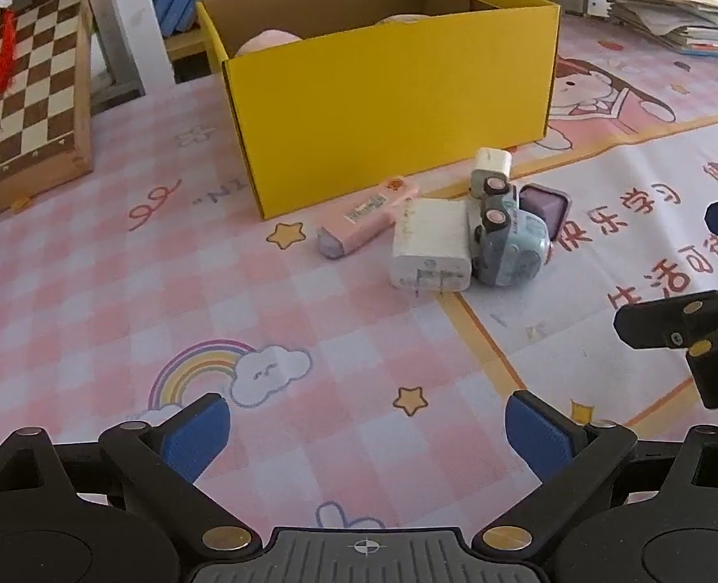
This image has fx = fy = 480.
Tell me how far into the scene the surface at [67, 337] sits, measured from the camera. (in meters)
Roughly 0.269 meters

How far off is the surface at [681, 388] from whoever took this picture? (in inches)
Roughly 8.2 inches

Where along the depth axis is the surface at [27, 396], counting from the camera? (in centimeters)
Roughly 24.0 centimeters

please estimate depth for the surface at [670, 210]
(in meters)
Roughly 0.296 meters

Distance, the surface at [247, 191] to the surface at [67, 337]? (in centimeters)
Roughly 16.8 centimeters

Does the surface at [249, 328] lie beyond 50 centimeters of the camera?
No

